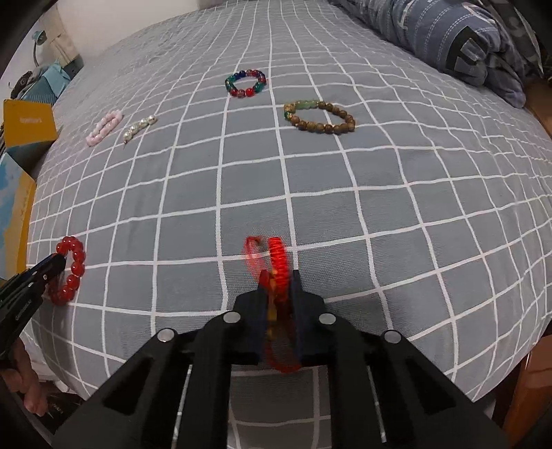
So how much further back is point [116, 241] than point [322, 293], then in centimetres? Answer: 2.0 cm
Guess how far point [247, 327] is from the lens. (in centimetres) Answer: 7.4 cm
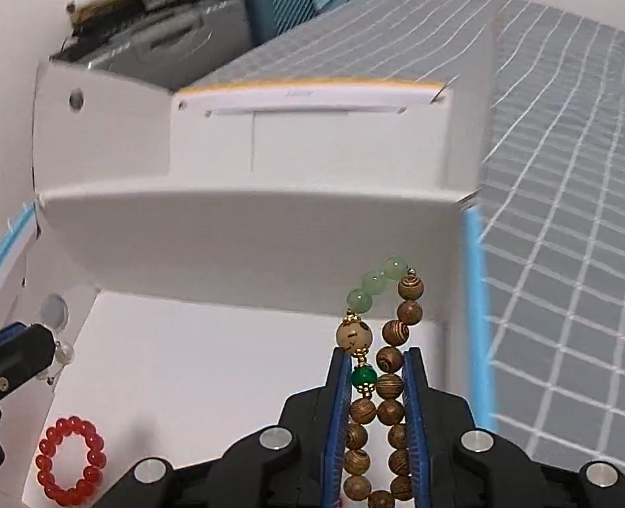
So how much further back is point [270, 96] than point [101, 456], then in centimetres? Answer: 20.1 cm
Guess how far point [285, 16] is from the lens. (in centimetres) Answer: 94.1 cm
